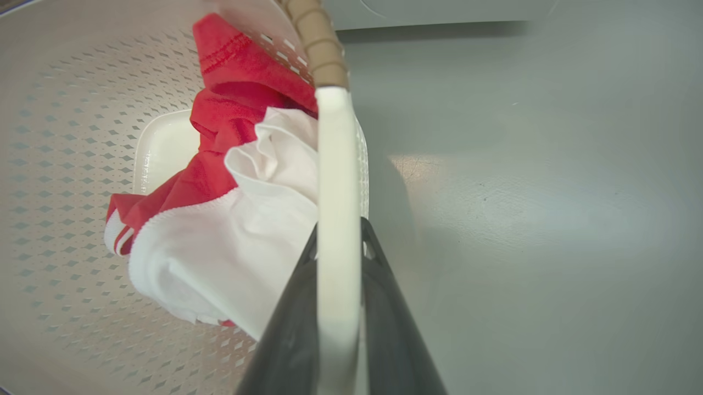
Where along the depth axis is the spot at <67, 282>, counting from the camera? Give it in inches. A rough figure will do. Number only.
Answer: 9
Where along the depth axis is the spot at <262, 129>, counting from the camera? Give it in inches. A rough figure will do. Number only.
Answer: 5
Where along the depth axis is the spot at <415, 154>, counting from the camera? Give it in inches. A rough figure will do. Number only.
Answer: 9
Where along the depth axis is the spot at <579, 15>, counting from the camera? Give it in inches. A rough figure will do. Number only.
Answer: 7
